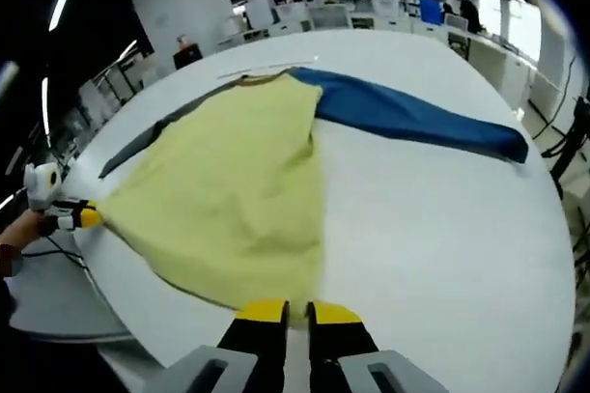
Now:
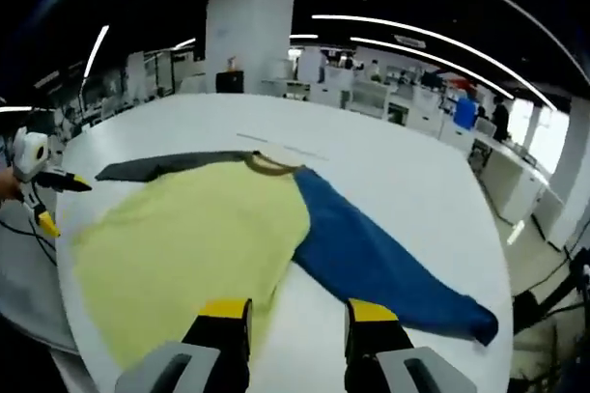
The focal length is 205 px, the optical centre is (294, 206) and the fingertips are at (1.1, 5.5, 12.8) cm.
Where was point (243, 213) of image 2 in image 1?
[255, 110]
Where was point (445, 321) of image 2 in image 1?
[477, 139]
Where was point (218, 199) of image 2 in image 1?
[226, 113]
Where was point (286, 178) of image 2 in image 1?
[281, 78]
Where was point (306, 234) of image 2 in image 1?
[320, 99]
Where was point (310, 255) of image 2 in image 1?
[331, 109]
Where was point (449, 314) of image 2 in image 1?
[478, 134]
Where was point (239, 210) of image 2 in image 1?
[248, 111]
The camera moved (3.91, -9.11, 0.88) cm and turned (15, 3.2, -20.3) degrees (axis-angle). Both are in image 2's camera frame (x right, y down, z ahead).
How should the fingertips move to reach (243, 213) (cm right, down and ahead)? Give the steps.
Match in image 1: (255, 110)
Lens distortion: too large to triangulate
Depth ≈ 28.8 cm
Right of the camera = (x − centre x) × depth / focal length = (243 − 294) × 28.8 / 205 = -7.2 cm
Down from the camera = (y − centre y) × depth / focal length = (213 − 206) × 28.8 / 205 = 1.0 cm
Offset = (right, down, depth) − fingertips = (-7.2, 1.0, 28.8) − (1.1, 5.5, 12.8) = (-8.3, -4.5, 16.0) cm
Between the fingers? no
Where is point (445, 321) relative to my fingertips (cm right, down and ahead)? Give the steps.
Match in image 1: (477, 139)
Lens distortion: too large to triangulate
Depth ≈ 15.9 cm
Right of the camera ≈ 17.3 cm
Down from the camera ≈ 13.2 cm
Offset = (right, down, depth) − fingertips = (17.3, 13.2, 15.9) − (1.1, 5.5, 12.8) = (16.2, 7.7, 3.1) cm
Between the fingers? no
